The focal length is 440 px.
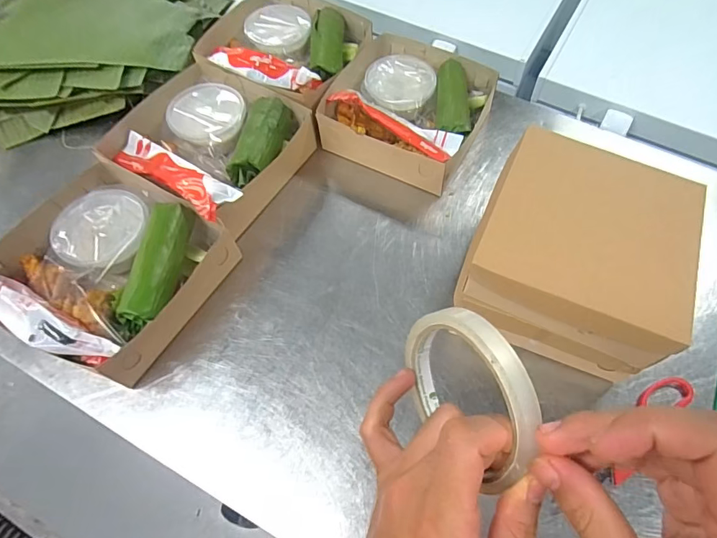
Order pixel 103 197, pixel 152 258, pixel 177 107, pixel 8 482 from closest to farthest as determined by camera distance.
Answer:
pixel 152 258 → pixel 103 197 → pixel 177 107 → pixel 8 482

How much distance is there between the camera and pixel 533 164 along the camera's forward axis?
464mm

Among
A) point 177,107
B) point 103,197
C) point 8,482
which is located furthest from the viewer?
point 8,482

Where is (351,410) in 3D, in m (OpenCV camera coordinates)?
(-0.006, 0.156, 0.495)

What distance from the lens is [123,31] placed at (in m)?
0.744

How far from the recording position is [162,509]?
1.275 meters

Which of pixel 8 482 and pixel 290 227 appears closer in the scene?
pixel 290 227

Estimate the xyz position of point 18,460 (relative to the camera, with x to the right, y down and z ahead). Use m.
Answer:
(-0.954, 0.543, 1.371)

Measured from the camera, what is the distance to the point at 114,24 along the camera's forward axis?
75.7cm

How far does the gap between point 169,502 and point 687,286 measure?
1.366m

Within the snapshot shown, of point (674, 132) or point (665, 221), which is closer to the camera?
point (665, 221)

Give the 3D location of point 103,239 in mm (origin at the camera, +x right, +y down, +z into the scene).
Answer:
(-296, -35, 557)

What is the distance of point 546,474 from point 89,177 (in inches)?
24.34

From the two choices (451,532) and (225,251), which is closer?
(451,532)

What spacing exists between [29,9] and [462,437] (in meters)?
0.980

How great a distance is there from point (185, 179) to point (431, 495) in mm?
481

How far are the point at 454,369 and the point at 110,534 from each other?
1237 millimetres

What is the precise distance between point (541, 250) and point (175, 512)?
1.275m

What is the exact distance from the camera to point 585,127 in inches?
27.08

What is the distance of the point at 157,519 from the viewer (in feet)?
4.158

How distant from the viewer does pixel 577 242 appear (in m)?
0.431

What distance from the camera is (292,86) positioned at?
64.3 cm

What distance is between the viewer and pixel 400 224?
1.997ft
